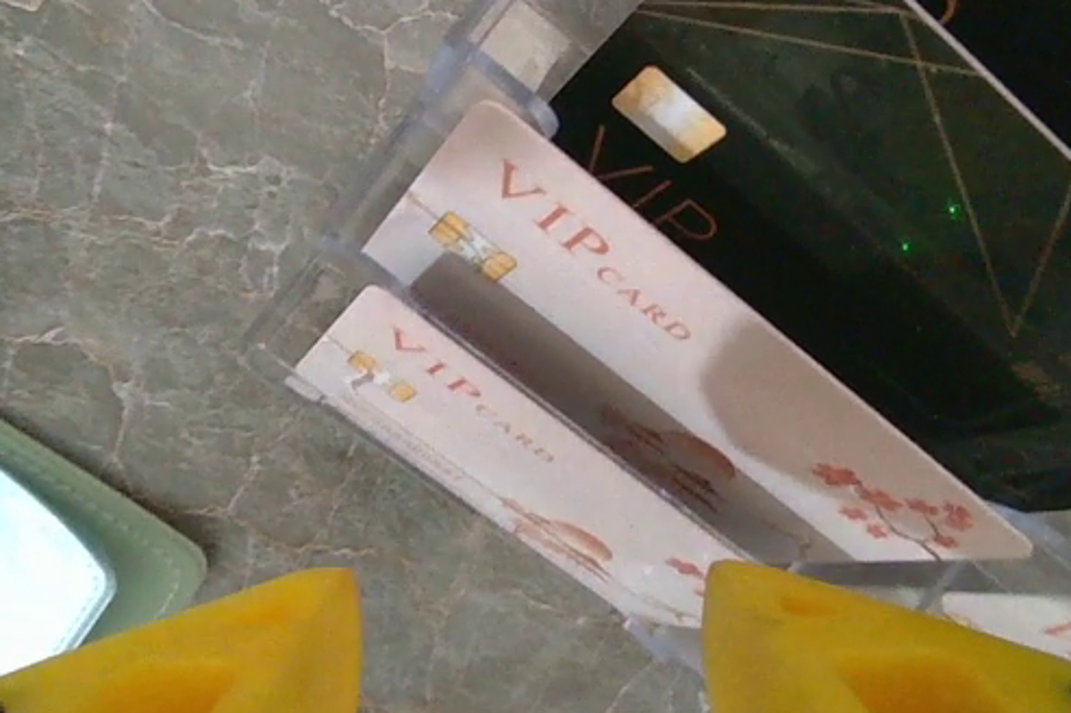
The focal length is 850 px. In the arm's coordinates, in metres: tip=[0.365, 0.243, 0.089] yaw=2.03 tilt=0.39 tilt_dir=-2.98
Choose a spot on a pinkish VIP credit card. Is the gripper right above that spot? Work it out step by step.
Pinkish VIP credit card: at (828, 483)
Where the gripper would land: (495, 479)
Offset right in the picture ≈ 0.042 m
Offset up in the picture ≈ 0.007 m
Picture right, in the arm's axes = (cos(yaw), sin(yaw)) = (cos(2.03), sin(2.03)) = (-0.443, 0.896)
Picture up, in the arm's axes = (-sin(yaw), cos(yaw)) = (-0.896, -0.443)
Move = offset right · picture right + offset up · picture up = 0.042 · (-0.443, 0.896) + 0.007 · (-0.896, -0.443) = (-0.025, 0.035) m
Goal = tip + move = (0.365, 0.243) + (-0.025, 0.035) = (0.340, 0.278) m
Distance to move = √((-0.025)² + 0.035²) = 0.043 m
Lined up (within 0.02 m)? 0.043 ≥ 0.02, so no
